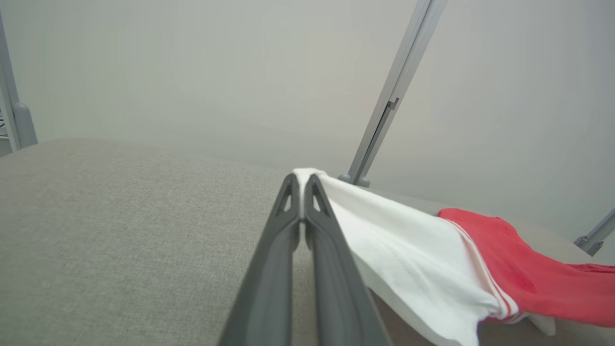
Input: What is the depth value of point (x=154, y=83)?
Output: 60.9 centimetres.
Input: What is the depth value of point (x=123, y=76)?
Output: 59.6 centimetres.
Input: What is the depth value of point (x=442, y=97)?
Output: 67.1 centimetres.
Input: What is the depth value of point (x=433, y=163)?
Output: 76.7 centimetres.
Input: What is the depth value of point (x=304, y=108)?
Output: 66.0 centimetres.
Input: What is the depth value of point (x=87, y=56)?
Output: 56.6 centimetres.
